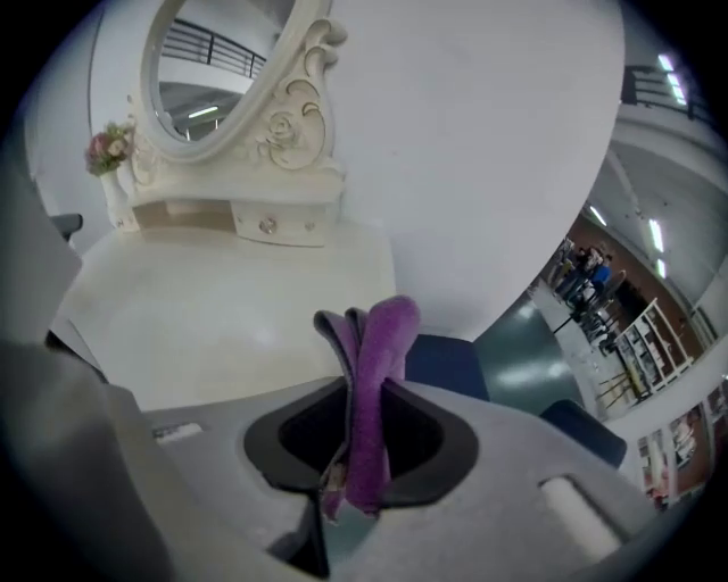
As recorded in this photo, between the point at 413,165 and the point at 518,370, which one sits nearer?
the point at 413,165

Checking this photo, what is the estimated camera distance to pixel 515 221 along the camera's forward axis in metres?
0.335

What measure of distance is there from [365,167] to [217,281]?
13.44 inches

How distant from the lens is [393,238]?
0.420 metres

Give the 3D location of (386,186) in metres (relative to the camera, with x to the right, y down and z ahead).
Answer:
(0.044, -0.228, 0.338)

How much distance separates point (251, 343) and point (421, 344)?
0.532 meters

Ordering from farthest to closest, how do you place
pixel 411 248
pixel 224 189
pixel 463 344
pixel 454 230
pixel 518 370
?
pixel 518 370
pixel 463 344
pixel 411 248
pixel 454 230
pixel 224 189

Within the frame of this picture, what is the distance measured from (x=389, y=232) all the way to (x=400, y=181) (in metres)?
0.123

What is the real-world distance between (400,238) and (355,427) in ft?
1.338

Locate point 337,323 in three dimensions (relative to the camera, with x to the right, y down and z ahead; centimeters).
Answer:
(-2.0, 2.2, 11.5)

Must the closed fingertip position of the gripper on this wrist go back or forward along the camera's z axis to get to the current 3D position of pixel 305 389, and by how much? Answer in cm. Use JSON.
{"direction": "back", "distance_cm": 2.5}

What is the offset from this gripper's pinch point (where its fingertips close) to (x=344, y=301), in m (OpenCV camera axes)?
(-0.021, -0.040, 0.107)

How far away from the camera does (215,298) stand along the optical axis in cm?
17.6

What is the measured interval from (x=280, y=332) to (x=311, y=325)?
0.110 ft

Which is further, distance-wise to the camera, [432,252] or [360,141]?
[432,252]

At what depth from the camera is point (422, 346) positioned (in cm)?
56.4

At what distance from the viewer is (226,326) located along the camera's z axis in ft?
0.510

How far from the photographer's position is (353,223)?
393 millimetres

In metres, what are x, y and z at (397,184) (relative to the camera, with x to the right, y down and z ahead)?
(0.068, -0.232, 0.333)

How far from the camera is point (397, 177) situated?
12.70 inches

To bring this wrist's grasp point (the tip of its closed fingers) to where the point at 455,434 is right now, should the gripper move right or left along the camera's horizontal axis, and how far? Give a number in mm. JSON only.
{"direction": "right", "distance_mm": 39}

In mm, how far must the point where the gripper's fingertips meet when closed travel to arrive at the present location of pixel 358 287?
145

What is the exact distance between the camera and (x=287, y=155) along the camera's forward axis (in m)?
0.261

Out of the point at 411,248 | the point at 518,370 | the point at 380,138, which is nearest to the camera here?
the point at 380,138

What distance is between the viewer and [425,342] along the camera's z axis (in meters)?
0.574

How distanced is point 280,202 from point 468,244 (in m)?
0.430
